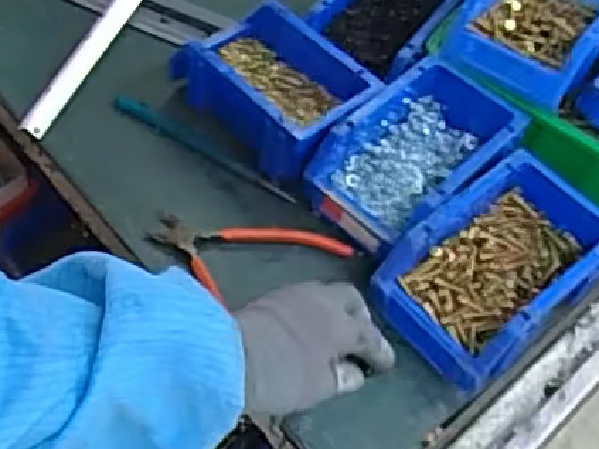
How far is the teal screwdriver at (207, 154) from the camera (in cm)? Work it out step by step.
Edge pixels: (114, 99), (298, 200)
Real size parallel to the image plane ≈ 17.9 cm
Size in the image = √((298 − 114)² + (200 − 99)²) = 210 px
Focal length ≈ 800 px
Depth = focal length × real size ÷ size in the image = 800 × 17.9 ÷ 210 = 68.2 cm
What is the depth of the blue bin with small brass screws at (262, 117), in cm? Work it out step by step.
Edge pixels: (172, 55), (303, 172)
Real size parallel to the image plane ≈ 15.1 cm
Size in the image = √((303 − 172)² + (172 − 55)²) = 176 px
Depth = focal length × real size ÷ size in the image = 800 × 15.1 ÷ 176 = 68.6 cm
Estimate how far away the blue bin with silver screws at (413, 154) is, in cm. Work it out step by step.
Edge pixels: (322, 217), (484, 89)
Real size parallel to the image plane ≈ 16.7 cm
Size in the image = √((484 − 322)² + (217 − 89)²) = 206 px
Depth = focal length × real size ÷ size in the image = 800 × 16.7 ÷ 206 = 64.9 cm
